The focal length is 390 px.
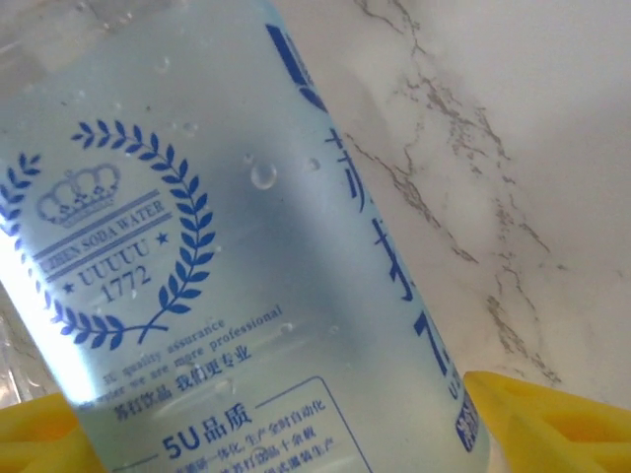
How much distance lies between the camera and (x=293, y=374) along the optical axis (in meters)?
0.06

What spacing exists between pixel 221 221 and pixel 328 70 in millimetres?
58

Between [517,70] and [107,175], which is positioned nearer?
[107,175]

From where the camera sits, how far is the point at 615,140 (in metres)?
0.09

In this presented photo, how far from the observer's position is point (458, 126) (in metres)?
0.10

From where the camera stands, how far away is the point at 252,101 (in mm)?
63

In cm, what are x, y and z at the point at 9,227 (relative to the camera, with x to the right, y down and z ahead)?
(-4.8, -0.2, 6.0)

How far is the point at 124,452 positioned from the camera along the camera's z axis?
61 mm

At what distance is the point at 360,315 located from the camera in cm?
6.5

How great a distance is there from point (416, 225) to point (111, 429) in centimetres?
7.9

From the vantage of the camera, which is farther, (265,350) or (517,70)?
(517,70)

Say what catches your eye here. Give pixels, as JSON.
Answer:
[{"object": "clear blue-printed bottle", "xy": [227, 247]}]

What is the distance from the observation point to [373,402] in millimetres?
64

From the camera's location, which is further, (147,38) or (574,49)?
(574,49)

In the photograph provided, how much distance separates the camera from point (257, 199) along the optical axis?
2.46 inches

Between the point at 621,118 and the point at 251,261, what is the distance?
0.10 metres

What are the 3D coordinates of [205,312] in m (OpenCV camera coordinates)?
(-0.017, 0.011, 0.061)
